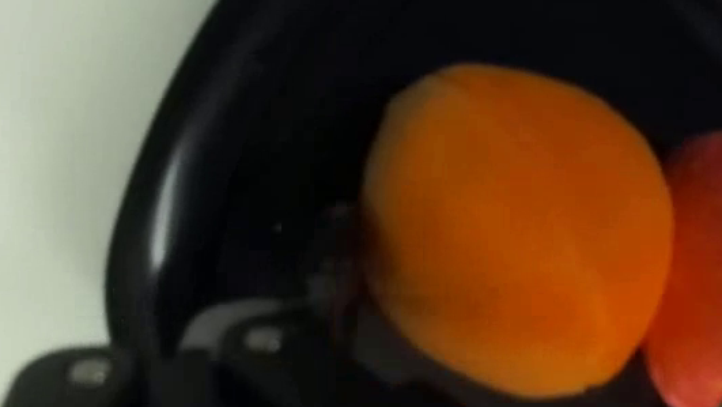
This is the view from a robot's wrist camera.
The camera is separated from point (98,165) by 17.9 centimeters.
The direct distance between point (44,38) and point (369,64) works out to 5.8 centimeters.
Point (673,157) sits 18.1 centimeters from the camera.
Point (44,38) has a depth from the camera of 17.4 centimeters.
